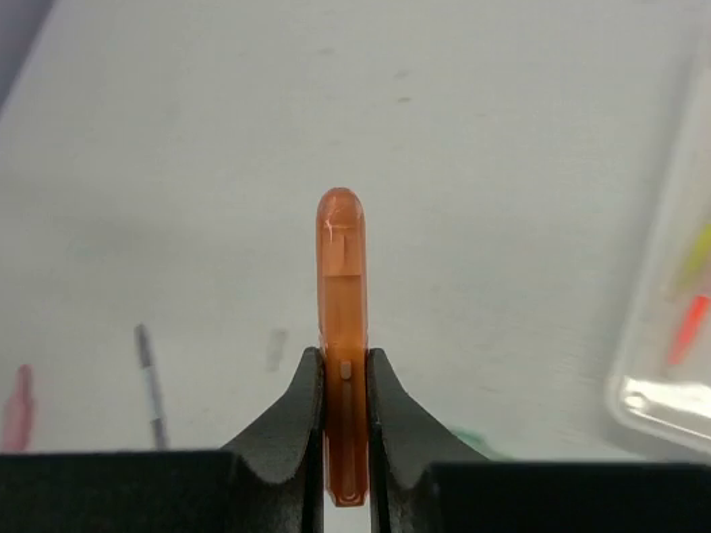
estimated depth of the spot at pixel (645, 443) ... 31.2 cm
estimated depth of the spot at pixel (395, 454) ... 8.1 cm
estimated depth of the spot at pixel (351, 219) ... 13.2 cm
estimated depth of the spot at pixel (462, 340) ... 37.4 cm
